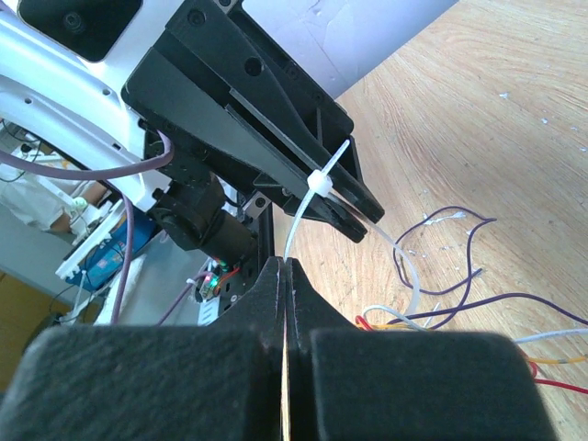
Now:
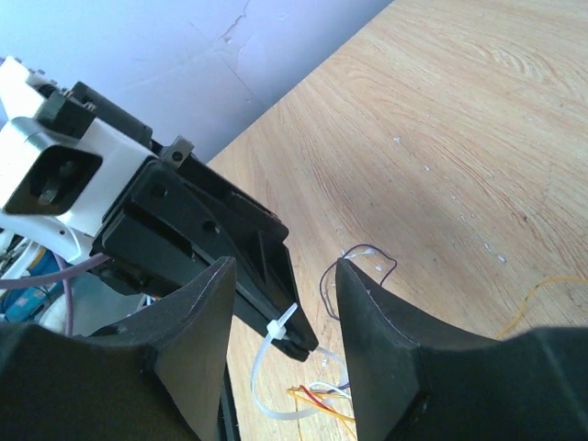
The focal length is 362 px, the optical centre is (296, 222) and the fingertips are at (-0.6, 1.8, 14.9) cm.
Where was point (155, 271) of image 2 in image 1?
[184, 126]
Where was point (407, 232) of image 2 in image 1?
[513, 193]
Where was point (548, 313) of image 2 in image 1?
out of view
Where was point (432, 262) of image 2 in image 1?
[547, 225]
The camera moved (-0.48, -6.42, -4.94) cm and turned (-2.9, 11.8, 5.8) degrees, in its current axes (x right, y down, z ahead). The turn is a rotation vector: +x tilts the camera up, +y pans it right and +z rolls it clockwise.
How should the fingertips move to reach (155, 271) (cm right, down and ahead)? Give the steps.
In image 1: (184, 126)
Lens distortion: small
Without the rotation = (184, 126) rotated by (2.9, -11.8, -5.8) degrees = (81, 113)
Disparity in y = 113 − 271 = -158 px
Pixels from centre = 113 − 222 = -109 px
Depth = (focal length × move down − pixels from centre × move ahead) / disparity = (362 × (-6.42) − (-109) × (-4.94)) / (-158) = (-2324.04 − 538.46) / (-158) = -2862.5 / (-158) = 18.1 cm
Right of the camera = (x − centre x) × depth / focal length = (155 − 296) × 18.1 / 362 = -7.1 cm
Down from the camera = (y − centre y) × depth / focal length = (271 − 222) × 18.1 / 362 = 2.5 cm
From the fingertips = (right, down, depth) − fingertips = (-7.1, 2.5, 18.1) − (-0.6, 1.8, 14.9) = (-6.5, 0.7, 3.2) cm
Between the fingers? no
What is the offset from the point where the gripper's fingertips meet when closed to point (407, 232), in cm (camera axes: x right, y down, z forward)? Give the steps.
In image 1: (513, 193)
Lens distortion: small
Without the rotation = (513, 193) rotated by (2.9, -11.8, -5.8) degrees = (418, 162)
Disparity in y = 162 − 232 = -70 px
Pixels from centre = 162 − 222 = -60 px
Depth = (focal length × move down − pixels from centre × move ahead) / disparity = (362 × (-6.42) − (-60) × (-4.94)) / (-70) = (-2324.04 − 296.4) / (-70) = -2620.44 / (-70) = 37.4 cm
Right of the camera = (x − centre x) × depth / focal length = (407 − 296) × 37.4 / 362 = 11.5 cm
Down from the camera = (y − centre y) × depth / focal length = (232 − 222) × 37.4 / 362 = 1.0 cm
From the fingertips = (right, down, depth) − fingertips = (11.5, 1.0, 37.4) − (-0.6, 1.8, 14.9) = (12.1, -0.8, 22.5) cm
Between the fingers? no
